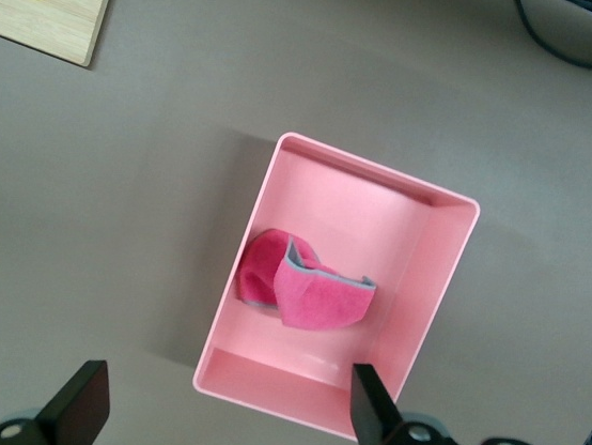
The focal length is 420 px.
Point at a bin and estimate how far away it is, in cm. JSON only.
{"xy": [280, 376], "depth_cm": 57.4}
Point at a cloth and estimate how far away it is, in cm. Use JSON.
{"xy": [307, 290], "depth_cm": 48.9}
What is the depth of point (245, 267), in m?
0.551
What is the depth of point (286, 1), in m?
0.517
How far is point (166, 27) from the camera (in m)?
0.519
